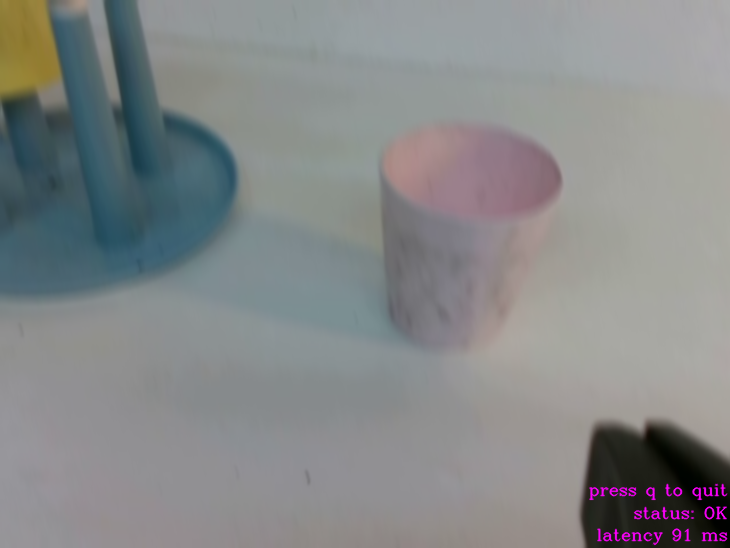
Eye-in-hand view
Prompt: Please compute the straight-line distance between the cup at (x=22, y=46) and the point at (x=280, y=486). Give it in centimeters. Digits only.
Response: 28.4

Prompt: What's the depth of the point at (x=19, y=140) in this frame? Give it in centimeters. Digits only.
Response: 44.5

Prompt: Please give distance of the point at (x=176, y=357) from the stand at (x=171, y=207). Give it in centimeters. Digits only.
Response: 12.7

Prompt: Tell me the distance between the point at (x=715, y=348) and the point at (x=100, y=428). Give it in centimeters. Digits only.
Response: 29.7

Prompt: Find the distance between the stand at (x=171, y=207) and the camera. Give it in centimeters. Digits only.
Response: 42.3

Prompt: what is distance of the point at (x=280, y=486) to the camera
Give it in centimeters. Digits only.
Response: 28.0

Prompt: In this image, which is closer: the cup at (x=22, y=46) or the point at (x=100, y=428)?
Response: point at (x=100, y=428)

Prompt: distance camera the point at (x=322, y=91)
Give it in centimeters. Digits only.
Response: 54.5

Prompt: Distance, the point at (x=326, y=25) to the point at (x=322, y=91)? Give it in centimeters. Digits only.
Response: 6.2

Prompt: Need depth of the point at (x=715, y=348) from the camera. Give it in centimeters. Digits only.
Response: 34.8

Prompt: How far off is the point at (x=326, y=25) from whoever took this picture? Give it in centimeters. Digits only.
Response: 56.3

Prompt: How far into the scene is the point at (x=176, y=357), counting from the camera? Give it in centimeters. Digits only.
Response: 33.2

